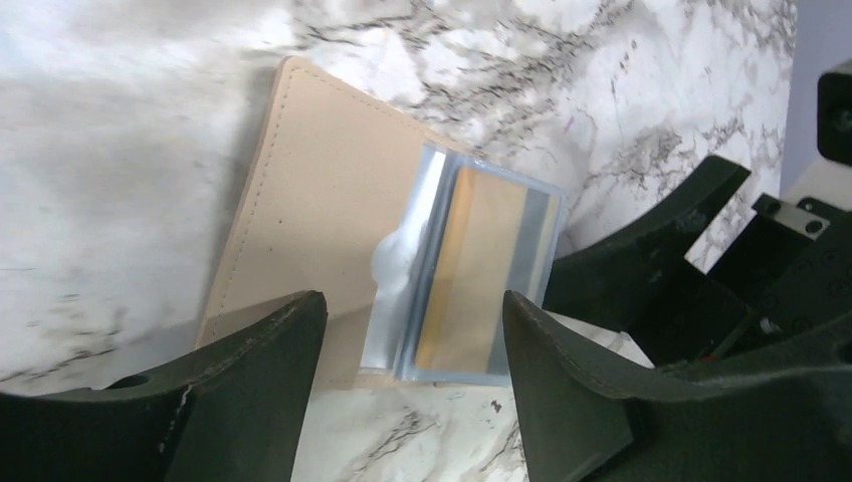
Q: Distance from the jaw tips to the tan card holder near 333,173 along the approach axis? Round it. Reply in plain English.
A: In the pointing direction, the distance still to close between the jaws and the tan card holder near 333,173 is 3cm.
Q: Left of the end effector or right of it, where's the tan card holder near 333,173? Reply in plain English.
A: To grasp the tan card holder near 333,173, the jaws have to slide left.
